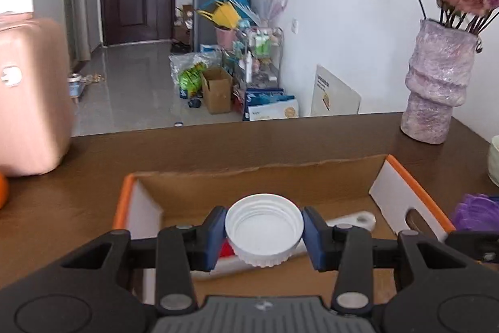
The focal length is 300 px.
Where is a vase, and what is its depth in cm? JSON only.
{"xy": [441, 63], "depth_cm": 47.2}
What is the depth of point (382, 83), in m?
1.058
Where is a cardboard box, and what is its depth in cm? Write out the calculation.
Position in the image: (217, 81)
Edge pixels: (202, 92), (231, 88)
Span in the image = √((231 − 202)² + (92 − 88)²) = 29 px
Physical span ≈ 22.4 cm
Distance = focal length × physical span / span in the image = 300 × 22.4 / 29 = 231.7 cm
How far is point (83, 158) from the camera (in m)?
0.439
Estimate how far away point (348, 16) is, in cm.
121.6
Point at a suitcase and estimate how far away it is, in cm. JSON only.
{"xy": [24, 116], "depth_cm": 32.4}
